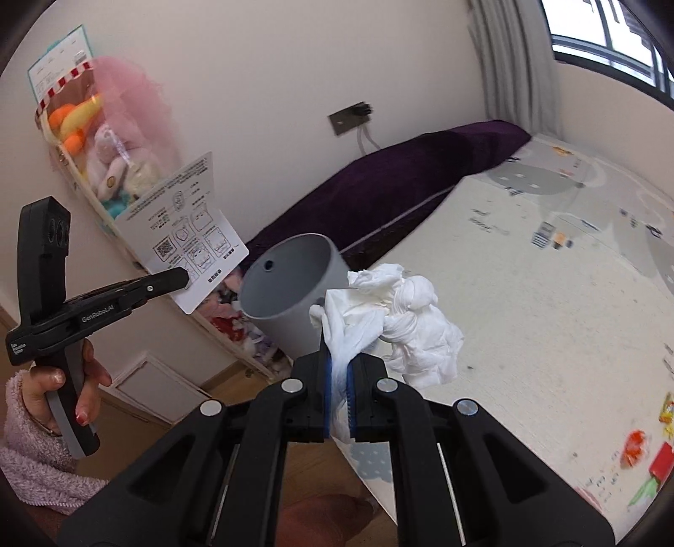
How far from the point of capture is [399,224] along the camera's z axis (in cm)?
88.1

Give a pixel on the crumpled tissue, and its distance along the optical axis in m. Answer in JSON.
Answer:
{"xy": [400, 320], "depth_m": 0.117}

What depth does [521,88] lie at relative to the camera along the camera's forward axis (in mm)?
852

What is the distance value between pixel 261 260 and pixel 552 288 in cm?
74.6

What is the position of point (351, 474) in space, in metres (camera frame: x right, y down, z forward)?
(0.057, 0.808, 0.796)

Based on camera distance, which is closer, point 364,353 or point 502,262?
point 364,353

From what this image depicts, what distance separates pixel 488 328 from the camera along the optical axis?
21.32 inches

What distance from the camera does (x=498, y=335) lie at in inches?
20.37

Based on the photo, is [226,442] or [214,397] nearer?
[226,442]

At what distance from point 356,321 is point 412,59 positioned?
1247 millimetres

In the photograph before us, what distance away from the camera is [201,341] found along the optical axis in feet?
3.643

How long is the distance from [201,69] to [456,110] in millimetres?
1206

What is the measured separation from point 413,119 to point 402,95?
128mm

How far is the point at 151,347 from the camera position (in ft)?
3.194

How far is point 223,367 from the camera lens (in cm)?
127.7

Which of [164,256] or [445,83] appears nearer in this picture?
[164,256]

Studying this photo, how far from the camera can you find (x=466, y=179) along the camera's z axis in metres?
0.867

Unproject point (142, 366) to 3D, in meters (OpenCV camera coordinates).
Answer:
(-0.963, 0.471, 0.950)
